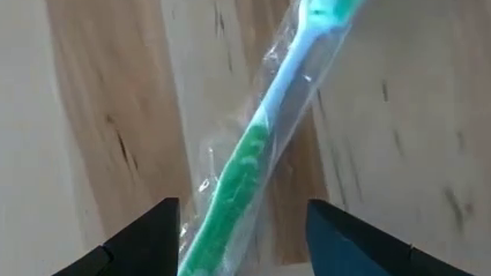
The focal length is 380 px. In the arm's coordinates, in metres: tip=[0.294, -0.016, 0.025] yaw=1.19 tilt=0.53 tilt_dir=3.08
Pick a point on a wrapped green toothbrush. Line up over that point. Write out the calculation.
Wrapped green toothbrush: at (266, 143)
Going straight down, the gripper lands at: (247, 221)
Gap right in the picture ≈ 0.007 m
Gap up in the picture ≈ 0.025 m
Picture right, in the arm's axes = (cos(yaw), sin(yaw)) = (cos(1.19), sin(1.19)) = (0.372, 0.928)
Picture up, in the arm's axes = (-sin(yaw), cos(yaw)) = (-0.928, 0.372)
Move = gap right × picture right + gap up × picture up = 0.007 × (0.372, 0.928) + 0.025 × (-0.928, 0.372) = (-0.021, 0.016) m
Goal = tip + move = (0.294, -0.016) + (-0.021, 0.016) = (0.273, 0.000) m
Distance to move = √((-0.021)² + 0.016²) = 0.026 m
Lined up before moving (within 0.02 m)? 0.026 ≥ 0.02, so no
